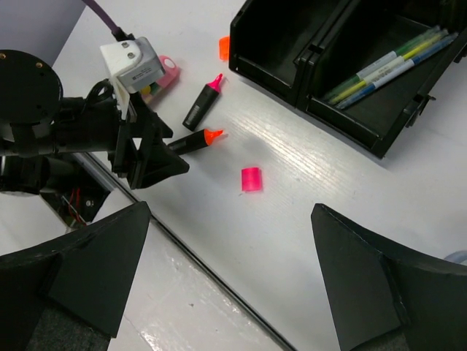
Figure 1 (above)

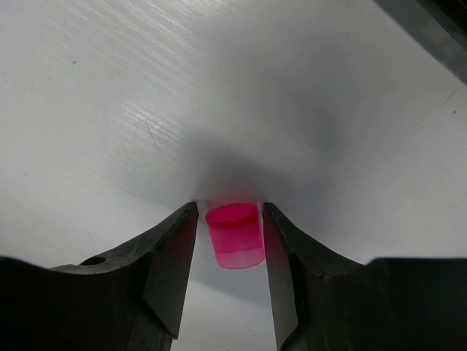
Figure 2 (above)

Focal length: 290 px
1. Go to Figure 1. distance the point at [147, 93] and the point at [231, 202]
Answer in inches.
9.9 inches
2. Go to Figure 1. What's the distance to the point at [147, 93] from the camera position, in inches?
19.6 inches
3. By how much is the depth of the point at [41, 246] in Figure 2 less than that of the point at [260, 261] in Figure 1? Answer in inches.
8.5 inches
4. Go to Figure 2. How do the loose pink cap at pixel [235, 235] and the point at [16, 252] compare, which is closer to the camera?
the loose pink cap at pixel [235, 235]
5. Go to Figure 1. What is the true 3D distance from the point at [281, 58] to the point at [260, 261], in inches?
11.2 inches
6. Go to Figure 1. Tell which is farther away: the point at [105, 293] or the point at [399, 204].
the point at [399, 204]
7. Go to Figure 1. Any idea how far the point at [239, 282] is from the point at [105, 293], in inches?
12.0 inches
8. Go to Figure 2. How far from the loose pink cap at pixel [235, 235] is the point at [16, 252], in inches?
5.2 inches
